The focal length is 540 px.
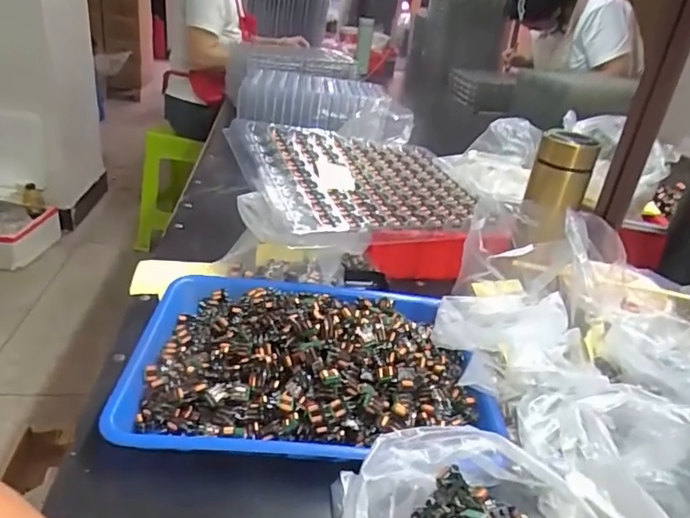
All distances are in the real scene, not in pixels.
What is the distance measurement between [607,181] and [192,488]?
645 millimetres

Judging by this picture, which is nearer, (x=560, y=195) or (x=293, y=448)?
(x=293, y=448)

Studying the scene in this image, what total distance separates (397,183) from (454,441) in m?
0.45

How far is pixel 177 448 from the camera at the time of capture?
1.348ft

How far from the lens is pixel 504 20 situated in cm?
197.6

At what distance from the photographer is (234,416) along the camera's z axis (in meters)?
0.44

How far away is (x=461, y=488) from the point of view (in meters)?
0.33

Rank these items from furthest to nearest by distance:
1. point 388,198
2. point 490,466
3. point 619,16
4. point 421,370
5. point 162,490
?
point 619,16
point 388,198
point 421,370
point 162,490
point 490,466

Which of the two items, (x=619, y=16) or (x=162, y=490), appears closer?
(x=162, y=490)

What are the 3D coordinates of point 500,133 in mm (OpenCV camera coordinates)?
(297, -239, 1025)

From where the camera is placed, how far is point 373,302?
2.021ft

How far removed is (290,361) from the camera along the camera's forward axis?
477 mm

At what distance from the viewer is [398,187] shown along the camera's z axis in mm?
730

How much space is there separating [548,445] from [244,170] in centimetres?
45.8

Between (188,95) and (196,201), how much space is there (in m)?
1.05

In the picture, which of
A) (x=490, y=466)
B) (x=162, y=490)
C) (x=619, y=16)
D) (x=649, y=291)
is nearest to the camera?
(x=490, y=466)

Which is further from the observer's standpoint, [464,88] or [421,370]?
[464,88]

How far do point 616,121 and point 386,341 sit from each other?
0.53m

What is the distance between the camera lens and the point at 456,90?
2.00m

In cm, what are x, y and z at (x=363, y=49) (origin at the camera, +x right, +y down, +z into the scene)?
(8.3, -93.0, 238.3)

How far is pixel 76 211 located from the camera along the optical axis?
2.10 meters

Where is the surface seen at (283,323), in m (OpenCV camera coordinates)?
(-0.056, 0.059, 0.491)

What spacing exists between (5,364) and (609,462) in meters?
1.50
